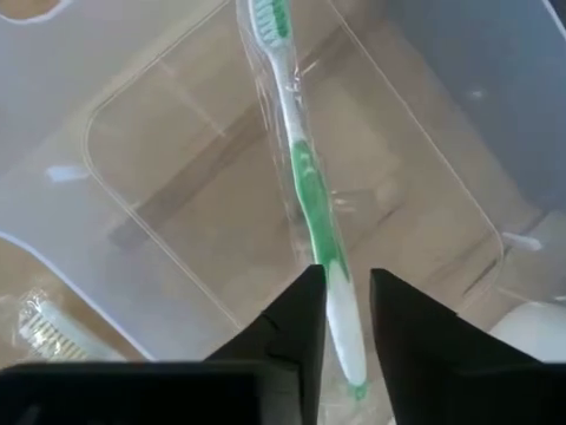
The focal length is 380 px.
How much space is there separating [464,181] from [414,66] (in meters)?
0.067

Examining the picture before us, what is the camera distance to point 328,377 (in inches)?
7.63

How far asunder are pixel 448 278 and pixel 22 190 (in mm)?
214

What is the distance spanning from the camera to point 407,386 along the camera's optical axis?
0.245ft

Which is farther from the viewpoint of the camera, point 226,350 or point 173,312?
point 173,312

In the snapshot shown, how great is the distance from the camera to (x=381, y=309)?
0.294 ft

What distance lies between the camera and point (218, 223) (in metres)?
0.195

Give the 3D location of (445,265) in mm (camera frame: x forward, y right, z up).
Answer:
(202, 89, -29)

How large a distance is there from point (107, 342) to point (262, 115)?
13.1 cm

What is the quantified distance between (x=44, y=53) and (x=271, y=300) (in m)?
0.158

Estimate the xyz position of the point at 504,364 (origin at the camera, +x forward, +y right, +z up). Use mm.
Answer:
(54, 33, -23)

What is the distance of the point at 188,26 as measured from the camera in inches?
7.37

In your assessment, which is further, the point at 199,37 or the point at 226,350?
the point at 199,37

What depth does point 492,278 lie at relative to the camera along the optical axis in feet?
0.647

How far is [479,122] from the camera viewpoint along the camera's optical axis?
0.180 meters

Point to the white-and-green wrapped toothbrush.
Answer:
[309, 202]

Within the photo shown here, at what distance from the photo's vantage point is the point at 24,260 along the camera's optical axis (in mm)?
182
